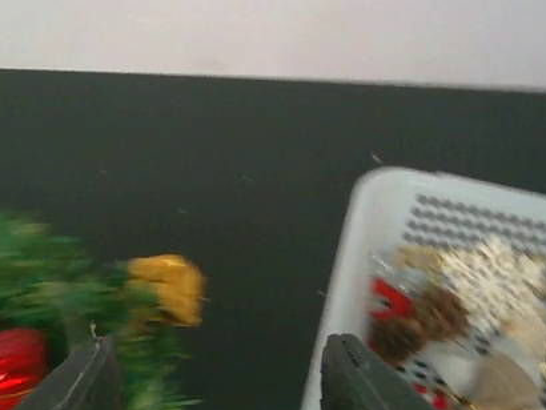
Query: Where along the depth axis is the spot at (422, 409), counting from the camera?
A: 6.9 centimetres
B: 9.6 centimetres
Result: A
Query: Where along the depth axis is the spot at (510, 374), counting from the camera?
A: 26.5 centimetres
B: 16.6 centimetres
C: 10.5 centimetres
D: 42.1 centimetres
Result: D
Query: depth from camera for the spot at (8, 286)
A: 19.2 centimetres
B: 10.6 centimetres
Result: A
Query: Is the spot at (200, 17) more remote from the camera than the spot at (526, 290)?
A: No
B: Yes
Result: B
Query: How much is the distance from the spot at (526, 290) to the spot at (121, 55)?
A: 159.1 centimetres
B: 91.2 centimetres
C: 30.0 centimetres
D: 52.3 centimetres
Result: D
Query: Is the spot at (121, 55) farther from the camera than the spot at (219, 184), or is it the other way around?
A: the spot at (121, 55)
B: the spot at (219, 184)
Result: A
